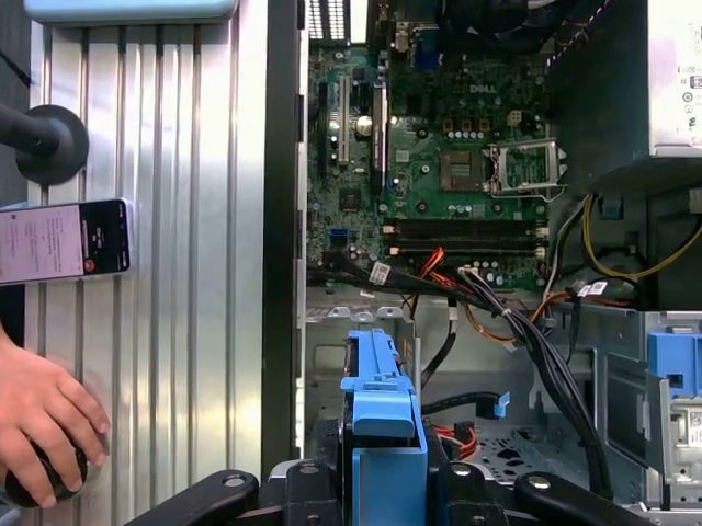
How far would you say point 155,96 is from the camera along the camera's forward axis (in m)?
0.453

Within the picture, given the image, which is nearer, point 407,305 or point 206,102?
point 407,305

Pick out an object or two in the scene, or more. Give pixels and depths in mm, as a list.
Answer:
- phone (60, 242): 442 mm
- blue carrier (383, 400): 122 mm
- cage floor (507, 449): 401 mm

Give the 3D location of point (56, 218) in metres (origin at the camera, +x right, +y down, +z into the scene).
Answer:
(-0.301, -0.050, 0.443)

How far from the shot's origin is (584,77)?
1.241 ft

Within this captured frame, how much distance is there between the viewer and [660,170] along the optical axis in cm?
32.9

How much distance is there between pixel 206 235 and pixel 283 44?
229 mm

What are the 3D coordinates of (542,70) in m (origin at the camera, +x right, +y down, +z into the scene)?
(0.196, -0.200, 0.437)

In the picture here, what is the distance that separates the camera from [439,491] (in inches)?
4.27

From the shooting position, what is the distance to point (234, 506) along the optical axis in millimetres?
98

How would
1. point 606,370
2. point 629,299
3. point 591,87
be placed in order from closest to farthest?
point 606,370, point 591,87, point 629,299

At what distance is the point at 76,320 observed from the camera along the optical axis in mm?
449

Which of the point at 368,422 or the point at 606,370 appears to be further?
the point at 606,370

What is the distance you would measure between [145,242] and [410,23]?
13.33 inches

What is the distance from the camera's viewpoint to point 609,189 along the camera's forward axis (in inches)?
15.66

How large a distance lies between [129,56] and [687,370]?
562 mm

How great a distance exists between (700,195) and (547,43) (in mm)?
196

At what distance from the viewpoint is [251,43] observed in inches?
17.94
